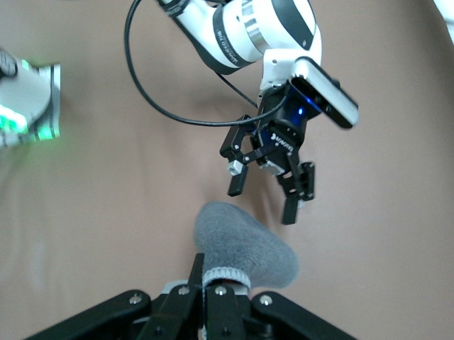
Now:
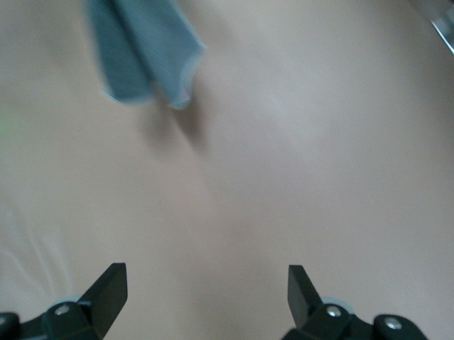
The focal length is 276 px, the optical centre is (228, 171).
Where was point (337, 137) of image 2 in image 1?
[406, 297]
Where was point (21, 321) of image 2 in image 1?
on the gripper
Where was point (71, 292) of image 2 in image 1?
out of view
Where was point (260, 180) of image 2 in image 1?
[318, 312]
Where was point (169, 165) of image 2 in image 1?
hidden
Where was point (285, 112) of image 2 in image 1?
[361, 252]
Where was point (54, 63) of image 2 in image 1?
[150, 117]
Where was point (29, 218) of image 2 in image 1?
[60, 258]
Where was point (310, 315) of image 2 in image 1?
on the gripper
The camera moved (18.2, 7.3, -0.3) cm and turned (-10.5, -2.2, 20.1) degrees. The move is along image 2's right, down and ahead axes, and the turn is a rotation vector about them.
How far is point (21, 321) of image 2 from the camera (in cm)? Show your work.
Same point in image 1: it moves with the camera, so can't triangulate
Depth ≈ 59.1 cm
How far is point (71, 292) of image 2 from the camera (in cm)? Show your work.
Same point in image 1: out of view, so can't triangulate
Depth ≈ 57.4 cm
